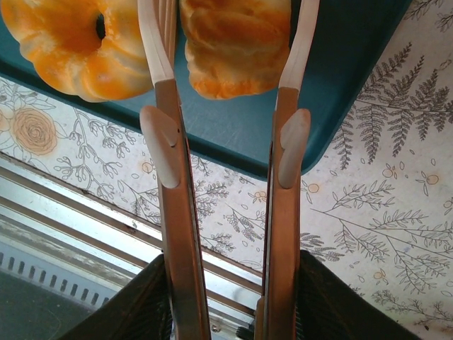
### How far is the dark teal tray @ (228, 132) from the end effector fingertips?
12.3 centimetres

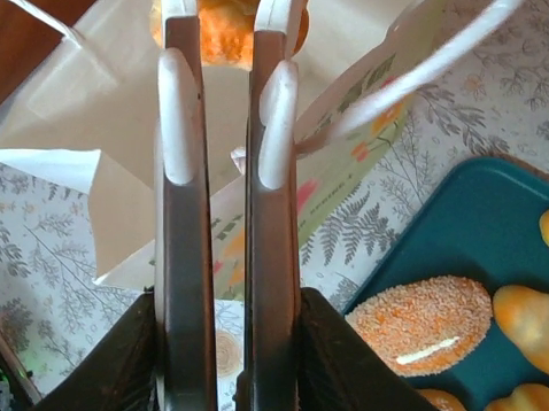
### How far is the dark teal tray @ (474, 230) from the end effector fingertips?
34.2 centimetres

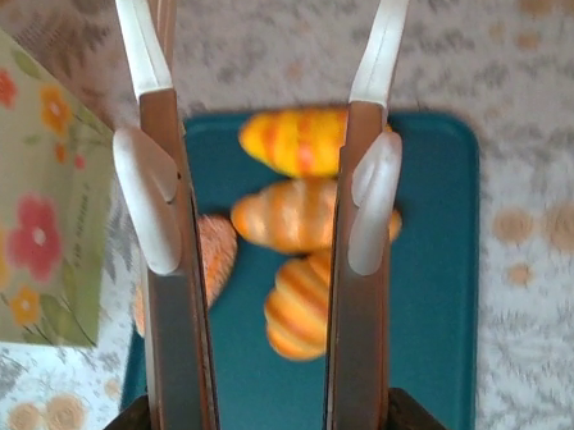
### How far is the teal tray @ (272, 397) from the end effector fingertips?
30.4 centimetres

